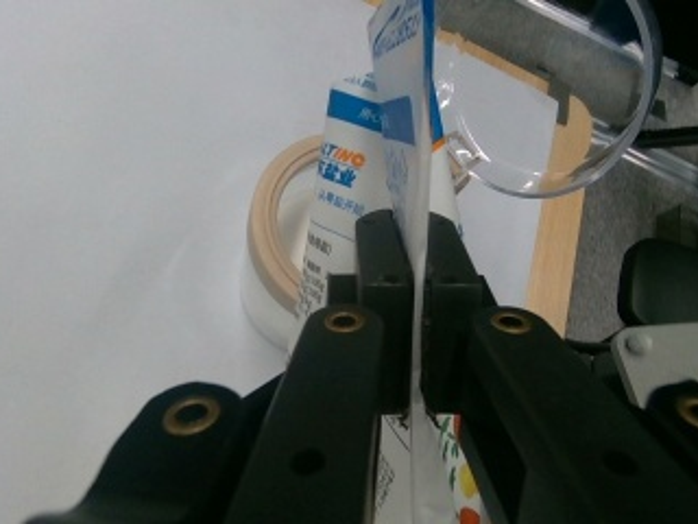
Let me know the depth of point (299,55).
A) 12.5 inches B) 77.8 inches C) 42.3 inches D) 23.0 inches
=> A
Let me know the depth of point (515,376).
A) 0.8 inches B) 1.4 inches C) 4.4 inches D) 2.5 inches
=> D
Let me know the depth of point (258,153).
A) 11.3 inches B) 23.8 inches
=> A
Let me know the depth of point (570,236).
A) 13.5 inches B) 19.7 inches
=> A
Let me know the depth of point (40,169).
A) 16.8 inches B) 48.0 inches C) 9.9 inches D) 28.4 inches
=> C
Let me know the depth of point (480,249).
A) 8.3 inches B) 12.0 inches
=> B
